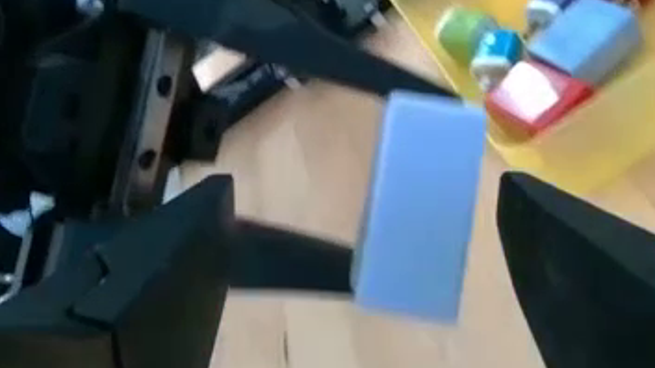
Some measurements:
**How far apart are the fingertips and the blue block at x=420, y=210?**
approx. 16 millimetres

